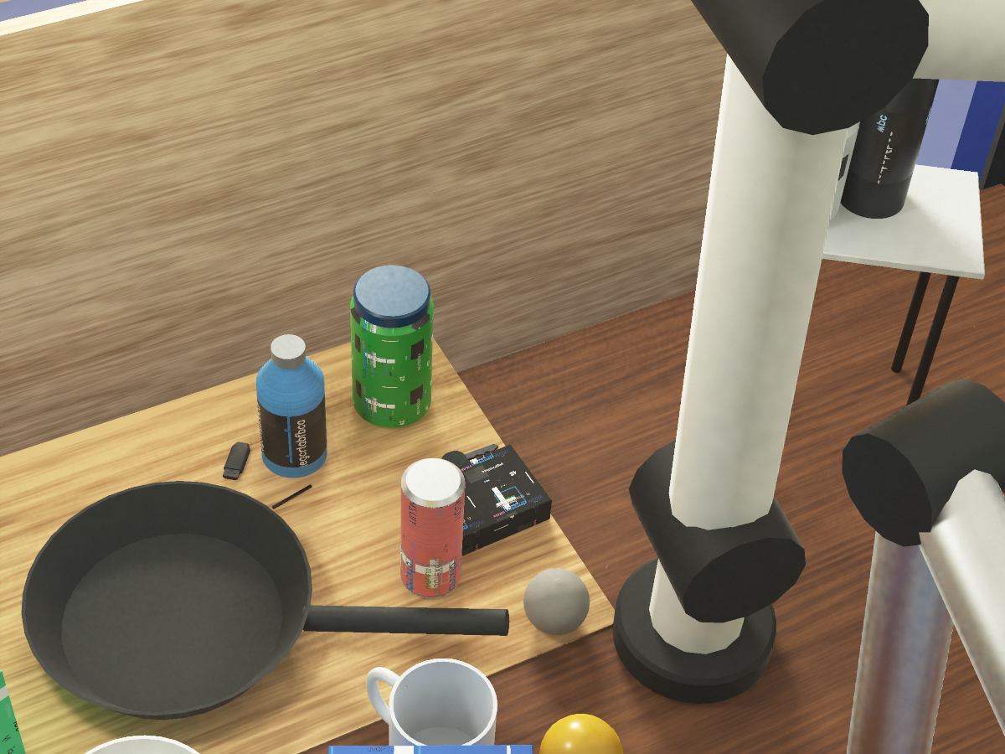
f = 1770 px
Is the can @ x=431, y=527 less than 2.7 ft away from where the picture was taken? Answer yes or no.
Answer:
no
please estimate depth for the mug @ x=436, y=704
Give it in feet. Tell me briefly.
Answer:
From the lens, the mug @ x=436, y=704 is about 4.7 ft away.
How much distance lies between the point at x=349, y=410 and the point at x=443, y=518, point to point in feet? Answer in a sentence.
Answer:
The estimated distance from the point at x=443, y=518 to the point at x=349, y=410 is 0.9 ft.
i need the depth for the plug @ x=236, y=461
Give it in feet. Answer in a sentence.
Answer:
The distance between the lens and the plug @ x=236, y=461 is 5.3 ft.
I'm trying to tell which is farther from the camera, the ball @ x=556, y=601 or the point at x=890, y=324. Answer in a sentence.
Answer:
When the ball @ x=556, y=601 and the point at x=890, y=324 are compared by camera distance, the farther is the point at x=890, y=324.
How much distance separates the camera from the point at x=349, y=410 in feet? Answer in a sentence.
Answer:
The estimated depth of the point at x=349, y=410 from the camera is 5.5 ft.
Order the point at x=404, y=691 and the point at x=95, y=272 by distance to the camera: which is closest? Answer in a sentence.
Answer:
Depth-wise, of the point at x=404, y=691 and the point at x=95, y=272, the nearer is the point at x=404, y=691.
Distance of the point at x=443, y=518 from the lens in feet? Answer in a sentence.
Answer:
From where the picture was taken, the point at x=443, y=518 is about 4.8 ft away.
